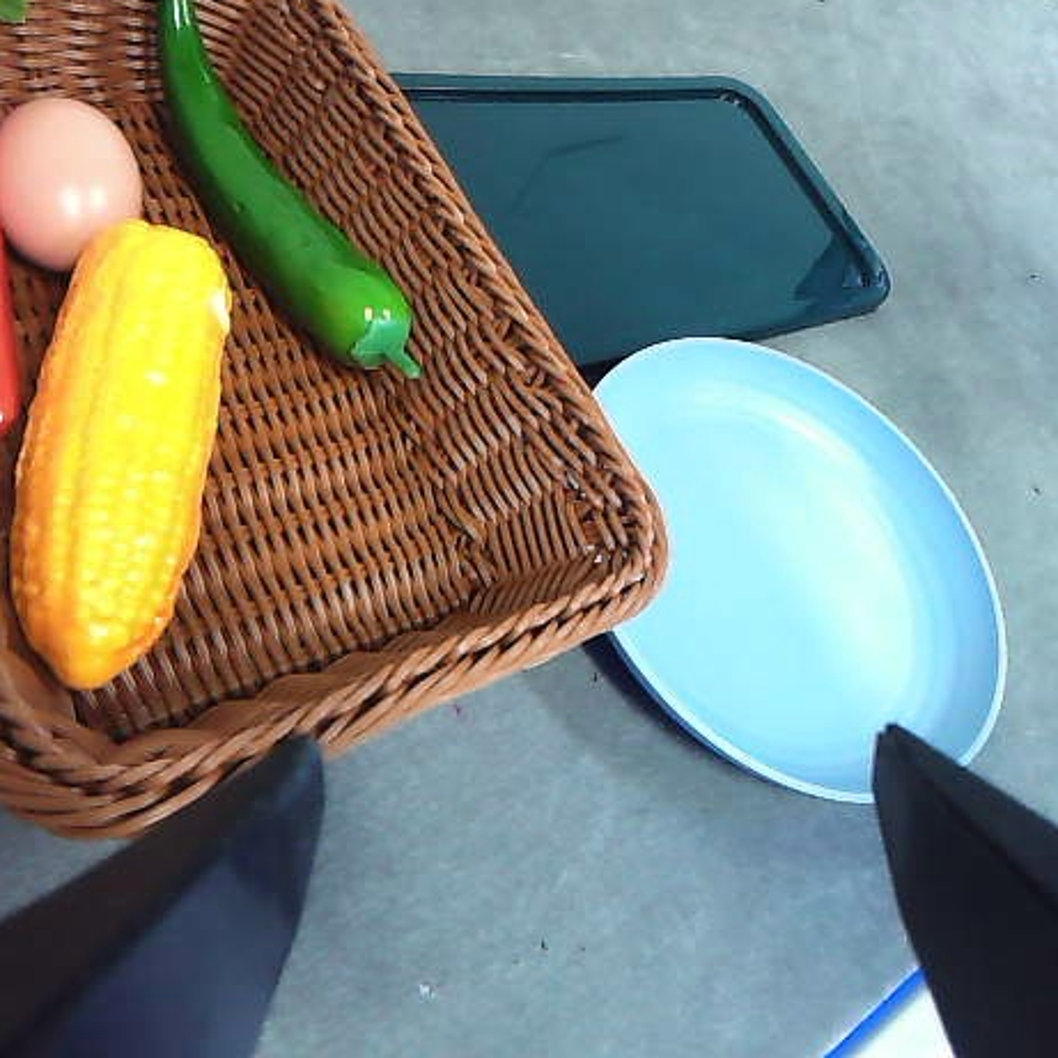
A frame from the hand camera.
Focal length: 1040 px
distance between the tan egg at (65, 180) and the plate at (806, 568) = 30 centimeters
straight-line distance the green pepper at (276, 221) to the orange-yellow corn at (115, 450) = 12 centimeters
the orange-yellow corn major axis length = 13 centimeters
farther one between the brown wicker basket and the orange-yellow corn = the brown wicker basket
